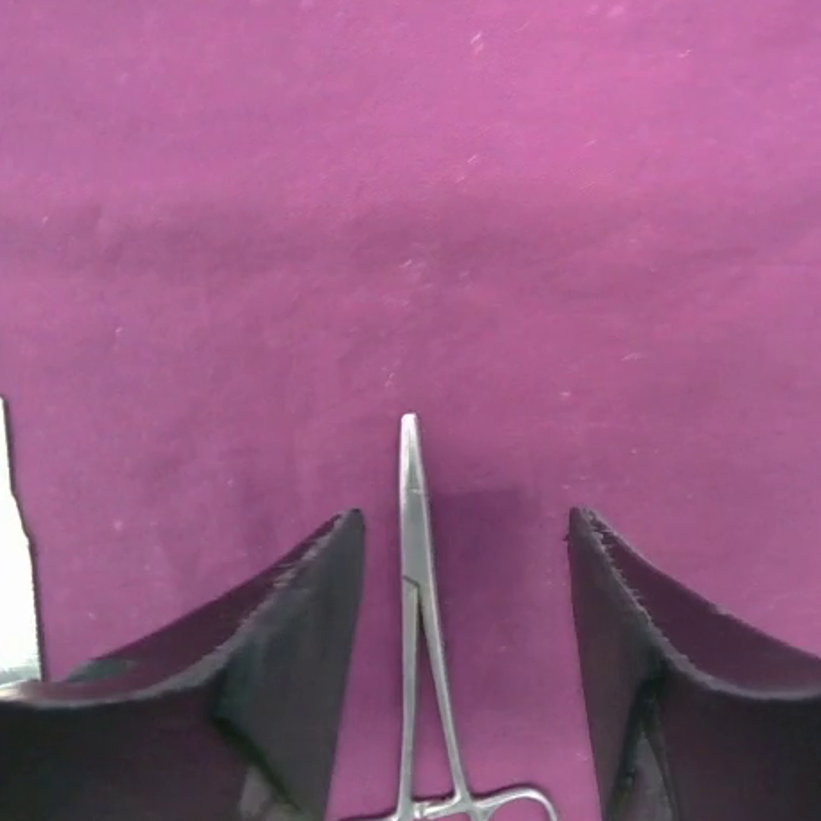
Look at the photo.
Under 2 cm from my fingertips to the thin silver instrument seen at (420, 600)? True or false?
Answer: False.
